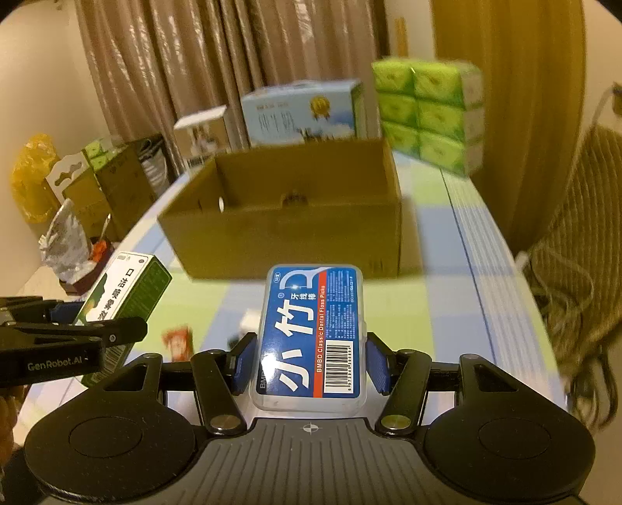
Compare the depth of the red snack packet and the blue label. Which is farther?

The red snack packet

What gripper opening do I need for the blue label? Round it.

4 cm

